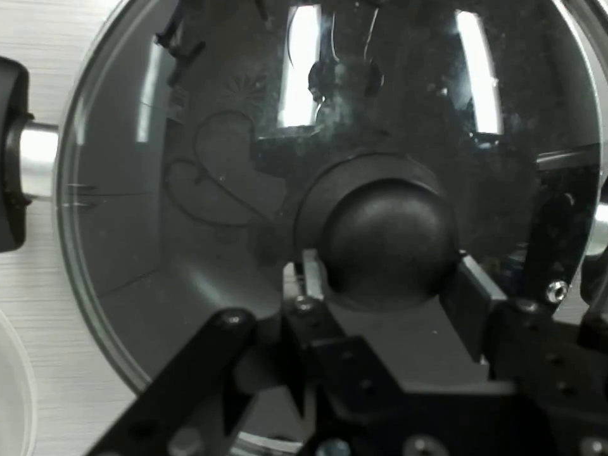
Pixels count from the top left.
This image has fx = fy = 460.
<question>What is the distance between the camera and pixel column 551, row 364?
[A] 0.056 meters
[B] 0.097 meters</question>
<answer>[B] 0.097 meters</answer>
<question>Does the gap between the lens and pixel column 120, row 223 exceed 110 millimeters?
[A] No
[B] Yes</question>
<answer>[B] Yes</answer>
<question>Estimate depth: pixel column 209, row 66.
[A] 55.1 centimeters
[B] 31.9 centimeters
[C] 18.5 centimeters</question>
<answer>[C] 18.5 centimeters</answer>
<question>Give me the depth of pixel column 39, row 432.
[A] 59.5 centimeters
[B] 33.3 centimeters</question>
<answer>[B] 33.3 centimeters</answer>
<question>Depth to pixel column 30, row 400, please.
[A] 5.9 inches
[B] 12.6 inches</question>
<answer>[B] 12.6 inches</answer>
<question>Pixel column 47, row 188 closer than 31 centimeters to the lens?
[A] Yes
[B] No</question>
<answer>[A] Yes</answer>
